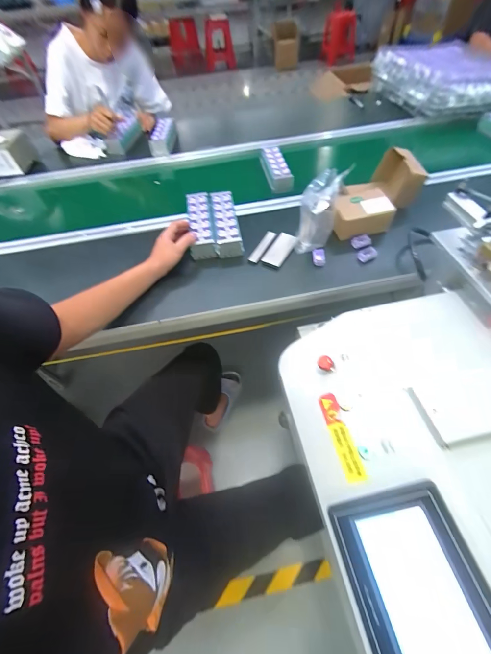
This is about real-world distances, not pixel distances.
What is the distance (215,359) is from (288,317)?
249 mm

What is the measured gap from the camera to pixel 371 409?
0.424 m

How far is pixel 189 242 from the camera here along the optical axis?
0.597m

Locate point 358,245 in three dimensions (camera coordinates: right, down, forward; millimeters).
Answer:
(256, -186, 641)

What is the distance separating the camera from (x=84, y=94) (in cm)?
94.4

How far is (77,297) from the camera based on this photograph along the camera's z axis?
1.563 ft

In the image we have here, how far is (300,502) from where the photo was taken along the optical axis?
0.574 meters

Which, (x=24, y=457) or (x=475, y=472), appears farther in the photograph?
(x=475, y=472)

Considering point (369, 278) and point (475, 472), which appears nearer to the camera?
point (475, 472)

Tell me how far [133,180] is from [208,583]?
123.7 cm

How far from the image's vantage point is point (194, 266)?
0.634 metres

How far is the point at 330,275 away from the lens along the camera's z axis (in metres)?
0.612

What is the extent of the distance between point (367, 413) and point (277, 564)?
796mm

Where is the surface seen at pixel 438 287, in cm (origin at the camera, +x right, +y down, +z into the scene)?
(36.3, -7.5, 53.3)

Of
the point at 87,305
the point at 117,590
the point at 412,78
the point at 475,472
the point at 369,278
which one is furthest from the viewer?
the point at 412,78

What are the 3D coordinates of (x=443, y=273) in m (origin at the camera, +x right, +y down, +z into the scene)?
(0.410, -0.110, 0.587)

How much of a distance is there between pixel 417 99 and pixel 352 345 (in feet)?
3.557

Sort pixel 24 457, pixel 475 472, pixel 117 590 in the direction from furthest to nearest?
pixel 475 472 → pixel 117 590 → pixel 24 457

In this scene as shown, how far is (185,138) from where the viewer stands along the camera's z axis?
129.1cm

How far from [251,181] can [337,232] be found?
46.3cm

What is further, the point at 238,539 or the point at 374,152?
the point at 374,152

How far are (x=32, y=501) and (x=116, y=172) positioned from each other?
1003 mm

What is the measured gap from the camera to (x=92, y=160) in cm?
93.2
